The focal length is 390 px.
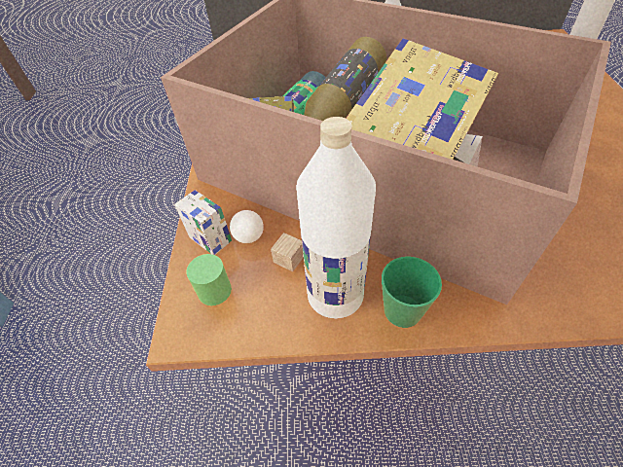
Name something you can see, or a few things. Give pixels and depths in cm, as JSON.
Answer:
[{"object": "cube", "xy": [287, 252], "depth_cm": 62.5}, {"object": "bottle", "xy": [336, 222], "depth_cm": 42.0}, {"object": "cup", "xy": [409, 289], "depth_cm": 59.4}, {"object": "ball", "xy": [246, 227], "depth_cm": 64.8}]

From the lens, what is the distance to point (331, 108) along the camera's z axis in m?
0.678

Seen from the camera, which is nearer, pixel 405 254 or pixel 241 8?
pixel 405 254

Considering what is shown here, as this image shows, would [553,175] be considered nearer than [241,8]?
Yes

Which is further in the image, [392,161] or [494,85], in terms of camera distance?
[494,85]

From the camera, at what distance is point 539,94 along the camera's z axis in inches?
28.75

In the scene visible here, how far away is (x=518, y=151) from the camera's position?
801 mm

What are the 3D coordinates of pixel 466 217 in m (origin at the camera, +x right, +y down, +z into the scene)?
(0.200, -0.021, 0.510)

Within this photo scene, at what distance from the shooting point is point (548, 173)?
63.5 centimetres

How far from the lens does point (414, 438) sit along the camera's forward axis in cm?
133.3

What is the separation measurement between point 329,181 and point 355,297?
0.726ft

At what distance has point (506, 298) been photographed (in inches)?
22.82

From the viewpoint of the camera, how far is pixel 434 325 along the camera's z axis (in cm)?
57.7

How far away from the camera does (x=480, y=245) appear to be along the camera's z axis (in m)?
0.532

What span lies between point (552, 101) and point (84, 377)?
1.730m

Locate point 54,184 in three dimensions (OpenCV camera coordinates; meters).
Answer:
(-1.446, -0.277, 2.225)

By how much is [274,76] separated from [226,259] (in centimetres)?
45.3

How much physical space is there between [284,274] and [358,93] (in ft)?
1.166
